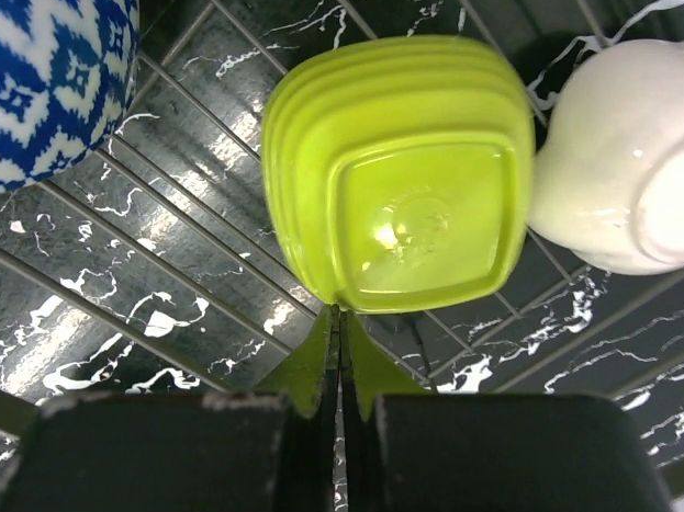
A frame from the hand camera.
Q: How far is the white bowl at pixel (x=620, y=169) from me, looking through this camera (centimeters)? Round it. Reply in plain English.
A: The white bowl at pixel (x=620, y=169) sits 14 cm from the camera.
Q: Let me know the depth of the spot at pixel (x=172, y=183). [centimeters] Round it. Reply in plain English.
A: In this image, the depth of the spot at pixel (x=172, y=183) is roughly 19 cm.
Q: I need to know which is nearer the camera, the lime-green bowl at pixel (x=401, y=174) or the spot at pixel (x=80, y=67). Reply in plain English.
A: Comparing how far the lime-green bowl at pixel (x=401, y=174) and the spot at pixel (x=80, y=67) are from the camera, the nearer is the spot at pixel (x=80, y=67).
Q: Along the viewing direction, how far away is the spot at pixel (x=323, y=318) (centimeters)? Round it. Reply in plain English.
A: From the viewpoint of this photo, the spot at pixel (x=323, y=318) is 13 cm away.
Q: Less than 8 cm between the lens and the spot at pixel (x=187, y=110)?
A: No
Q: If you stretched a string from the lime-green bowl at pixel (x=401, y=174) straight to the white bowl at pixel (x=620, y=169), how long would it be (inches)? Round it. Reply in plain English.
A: The straight-line distance between the lime-green bowl at pixel (x=401, y=174) and the white bowl at pixel (x=620, y=169) is 3 in.
